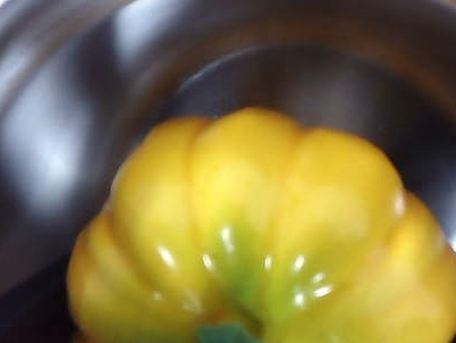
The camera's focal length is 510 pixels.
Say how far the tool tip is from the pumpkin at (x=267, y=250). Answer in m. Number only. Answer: 0.045
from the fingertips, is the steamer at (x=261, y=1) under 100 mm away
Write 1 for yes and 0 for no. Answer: 1
